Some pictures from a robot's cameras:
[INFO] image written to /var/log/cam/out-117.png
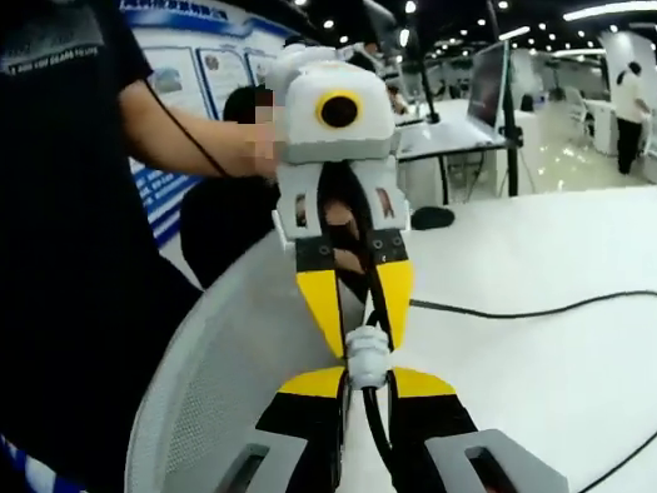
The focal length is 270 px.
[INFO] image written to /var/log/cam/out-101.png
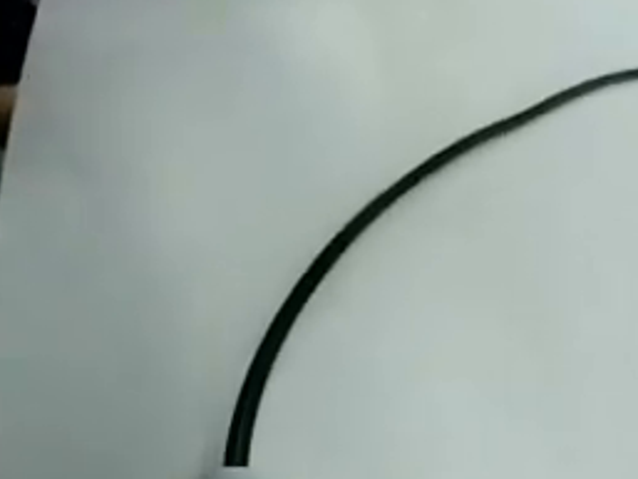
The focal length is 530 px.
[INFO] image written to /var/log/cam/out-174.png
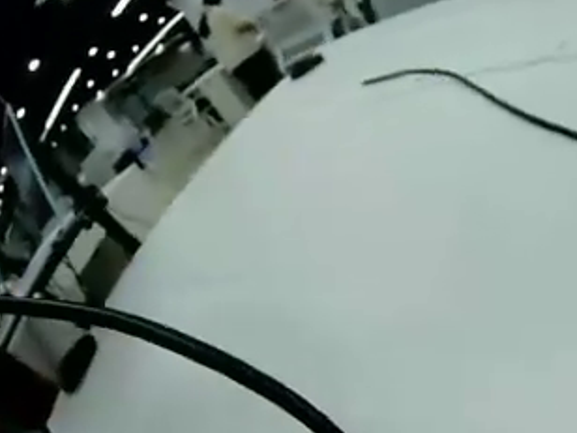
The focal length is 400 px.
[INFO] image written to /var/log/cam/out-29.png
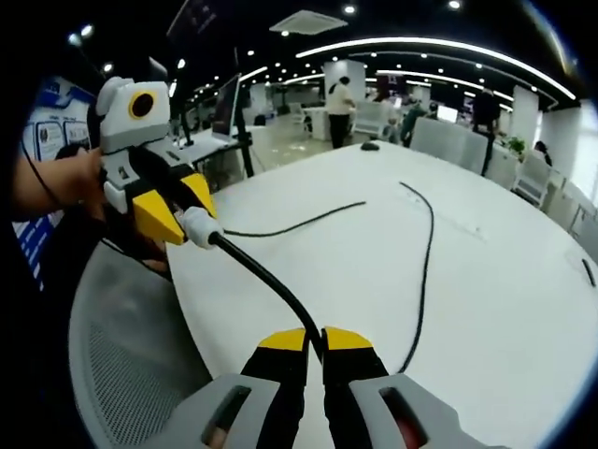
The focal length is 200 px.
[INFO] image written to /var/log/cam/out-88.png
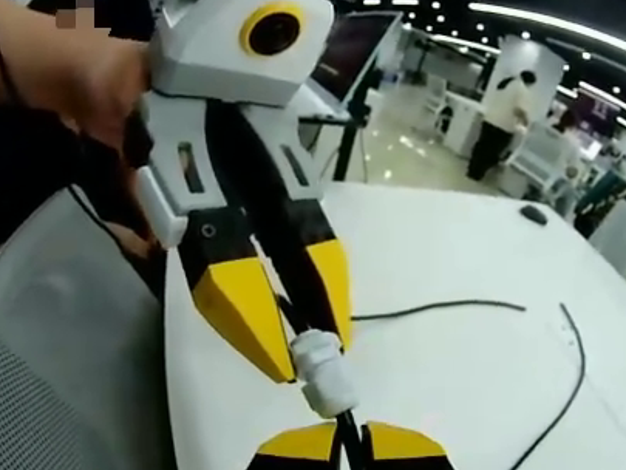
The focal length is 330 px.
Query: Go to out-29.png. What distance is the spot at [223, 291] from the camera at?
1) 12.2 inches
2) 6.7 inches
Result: 1)
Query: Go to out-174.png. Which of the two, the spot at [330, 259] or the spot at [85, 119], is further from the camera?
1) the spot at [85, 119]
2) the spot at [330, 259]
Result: 1)
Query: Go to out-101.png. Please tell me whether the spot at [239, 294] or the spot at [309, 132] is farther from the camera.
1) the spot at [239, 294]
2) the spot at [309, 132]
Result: 2)
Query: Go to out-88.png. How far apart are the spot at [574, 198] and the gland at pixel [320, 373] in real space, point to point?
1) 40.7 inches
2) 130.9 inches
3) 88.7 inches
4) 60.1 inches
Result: 2)
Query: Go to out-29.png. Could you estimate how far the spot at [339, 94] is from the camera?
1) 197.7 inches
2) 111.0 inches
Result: 2)
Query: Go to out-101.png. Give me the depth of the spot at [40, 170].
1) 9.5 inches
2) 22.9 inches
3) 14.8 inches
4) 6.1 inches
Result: 1)
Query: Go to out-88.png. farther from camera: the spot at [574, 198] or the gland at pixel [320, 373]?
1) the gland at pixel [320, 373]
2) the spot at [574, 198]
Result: 2)
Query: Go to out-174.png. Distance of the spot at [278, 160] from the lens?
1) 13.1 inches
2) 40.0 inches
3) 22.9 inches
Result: 3)
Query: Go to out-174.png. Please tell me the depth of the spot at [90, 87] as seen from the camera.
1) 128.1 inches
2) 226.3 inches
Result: 2)
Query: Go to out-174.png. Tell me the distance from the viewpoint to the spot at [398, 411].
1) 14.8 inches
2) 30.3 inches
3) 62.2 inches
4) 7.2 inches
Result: 4)
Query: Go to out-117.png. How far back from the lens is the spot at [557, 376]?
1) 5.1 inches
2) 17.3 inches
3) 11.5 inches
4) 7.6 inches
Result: 4)
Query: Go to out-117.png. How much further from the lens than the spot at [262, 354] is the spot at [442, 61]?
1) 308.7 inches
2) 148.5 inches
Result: 2)
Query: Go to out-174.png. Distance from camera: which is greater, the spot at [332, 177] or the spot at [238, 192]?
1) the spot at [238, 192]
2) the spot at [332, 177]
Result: 1)
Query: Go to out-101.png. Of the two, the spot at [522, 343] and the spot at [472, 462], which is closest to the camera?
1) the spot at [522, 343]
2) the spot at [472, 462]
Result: 2)
